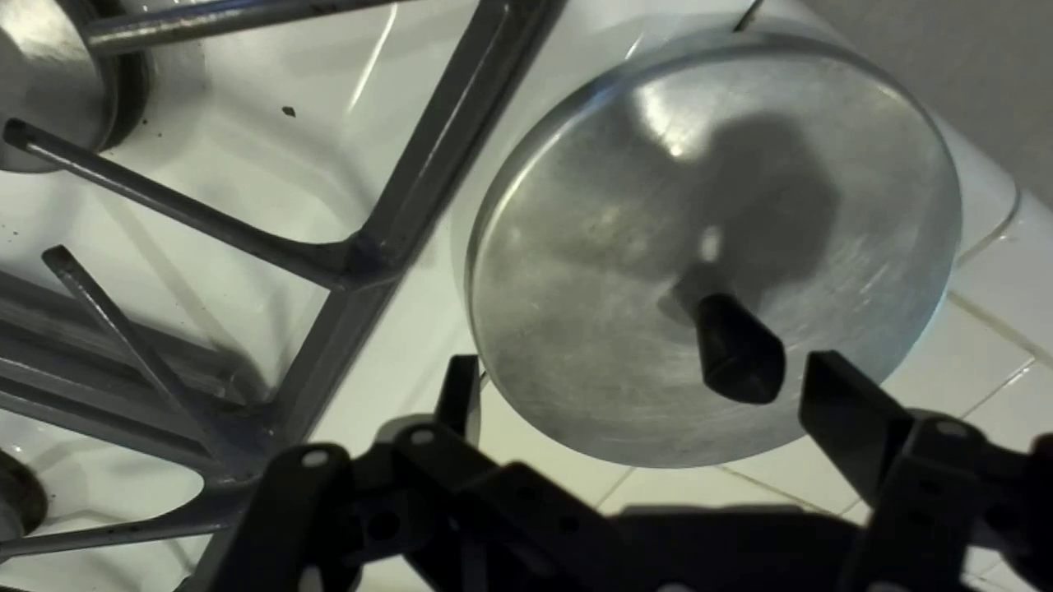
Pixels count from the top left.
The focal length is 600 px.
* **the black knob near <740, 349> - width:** 22 mm.
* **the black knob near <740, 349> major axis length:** 33 mm.
